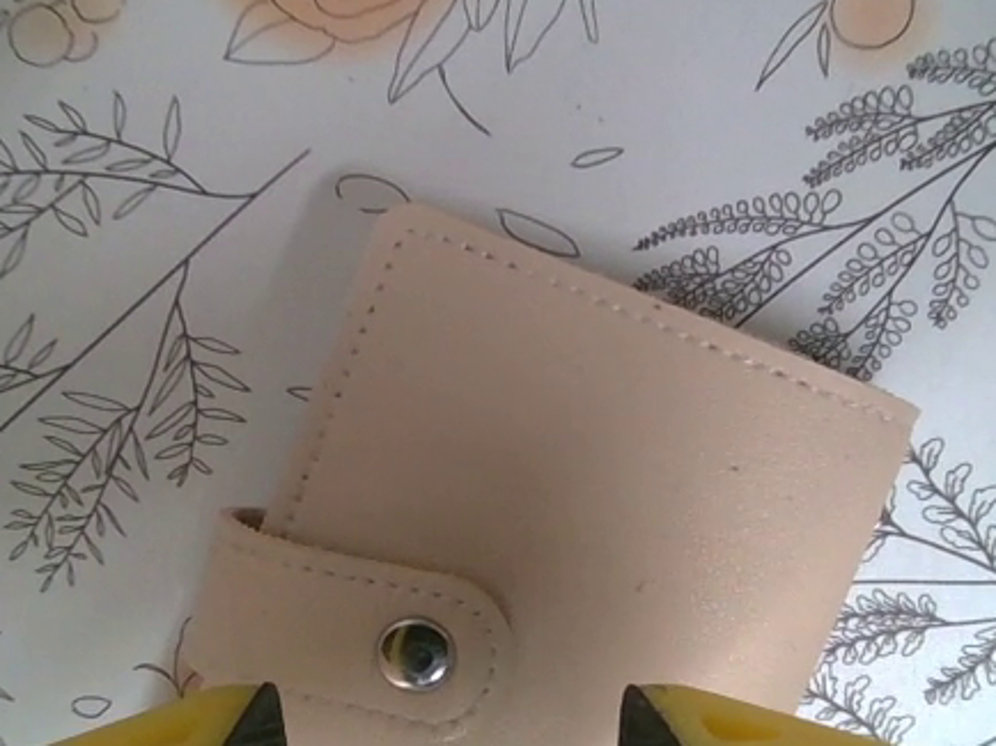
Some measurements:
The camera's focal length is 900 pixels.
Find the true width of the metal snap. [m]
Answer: 0.010 metres
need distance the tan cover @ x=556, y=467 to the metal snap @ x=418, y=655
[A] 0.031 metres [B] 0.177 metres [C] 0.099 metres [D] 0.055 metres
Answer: A
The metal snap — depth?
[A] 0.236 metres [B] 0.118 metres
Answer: B
